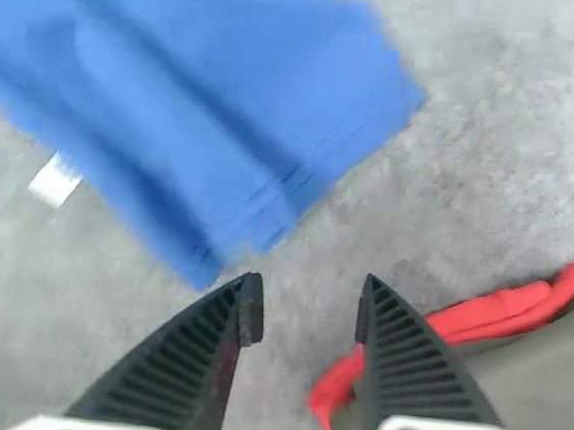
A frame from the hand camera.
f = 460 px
(1) For this image, is the camera closer to the red shirt at (468, 324) or not, when compared with the white tag at (56, 179)? Answer yes or no.
Solution: No.
(2) Estimate the distance from the camera to the blue shirt at (185, 102). Tell me briefly.
Solution: 0.199 m or so.
(3) Using depth, how far is the blue shirt at (185, 102) from the red shirt at (468, 324)? Tell me briefly.
Solution: Approximately 0.184 m.
(4) Pick the nearer of the surface at (396, 410) and the surface at (226, 183). Tell me briefly.
Solution: the surface at (396, 410)
(5) Depth to the surface at (521, 429), please. Tell me briefly.
Solution: Maybe 0.247 m.
(6) Tell me if the surface at (266, 3) is beyond 0.14 m from the camera. Answer yes or no.
Solution: Yes.
